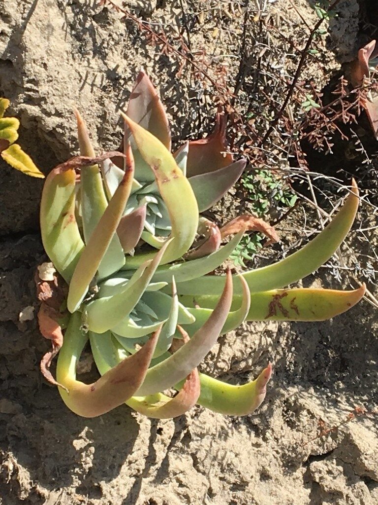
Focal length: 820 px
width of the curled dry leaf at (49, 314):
0.017m
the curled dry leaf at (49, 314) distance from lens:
0.591m
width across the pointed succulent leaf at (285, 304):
0.021m
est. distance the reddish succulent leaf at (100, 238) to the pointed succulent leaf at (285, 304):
0.156m
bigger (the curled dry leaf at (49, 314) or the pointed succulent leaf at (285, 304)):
The pointed succulent leaf
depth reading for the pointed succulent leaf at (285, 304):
0.611m
